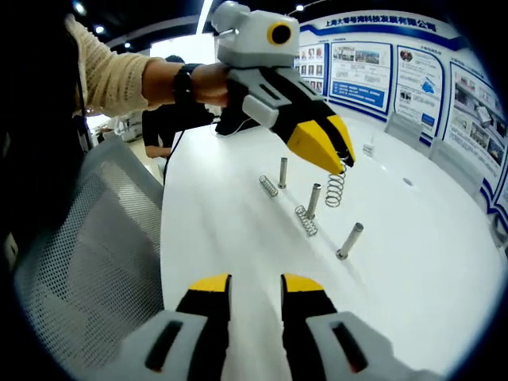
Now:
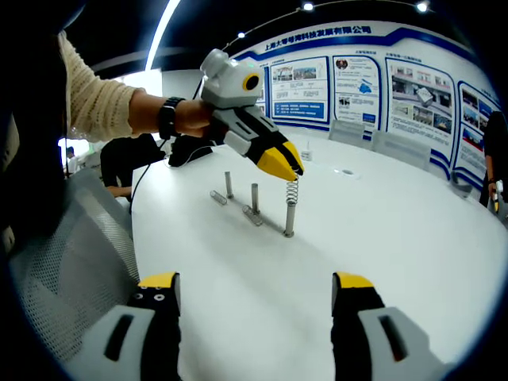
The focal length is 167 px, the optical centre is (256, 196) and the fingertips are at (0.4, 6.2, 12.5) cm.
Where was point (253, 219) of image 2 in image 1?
[305, 225]
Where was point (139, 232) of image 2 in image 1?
[169, 211]
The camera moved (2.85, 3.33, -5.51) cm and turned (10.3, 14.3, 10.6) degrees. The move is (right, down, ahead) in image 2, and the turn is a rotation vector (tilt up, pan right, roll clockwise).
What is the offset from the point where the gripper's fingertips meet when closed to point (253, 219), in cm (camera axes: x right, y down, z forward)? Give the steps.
In image 1: (305, 225)
Lens distortion: small
With the camera's turn undone = (305, 225) rotated by (-10.3, -14.3, -10.6) degrees = (270, 249)
Shift in y = 249 - 219 = 30 px
Pixels from centre = 249 - 196 = 53 px
Depth = (focal length * move down - pixels from centre * move ahead) / shift = (167 * 3.33 - 53 * (-5.51)) / 30 = (556.11 - (-292.03)) / 30 = 848.14 / 30 = 28.3 cm
Right of the camera = (x - centre x) * depth / focal length = (253 - 256) * 28.3 / 167 = -0.5 cm
Down from the camera = (y - centre y) * depth / focal length = (219 - 196) * 28.3 / 167 = 3.9 cm
Offset = (right, down, depth) - fingertips = (-0.5, 3.9, 28.3) - (0.4, 6.2, 12.5) = (-0.9, -2.3, 15.8) cm
Between the fingers? no
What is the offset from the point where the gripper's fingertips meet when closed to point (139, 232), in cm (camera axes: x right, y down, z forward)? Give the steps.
In image 1: (169, 211)
Lens distortion: too large to triangulate
Estimated depth: about 25.2 cm
Right of the camera: about -22.0 cm
Down from the camera: about 6.9 cm
Offset = (right, down, depth) - fingertips = (-22.0, 6.9, 25.2) - (0.4, 6.2, 12.5) = (-22.4, 0.7, 12.7) cm
Between the fingers? no
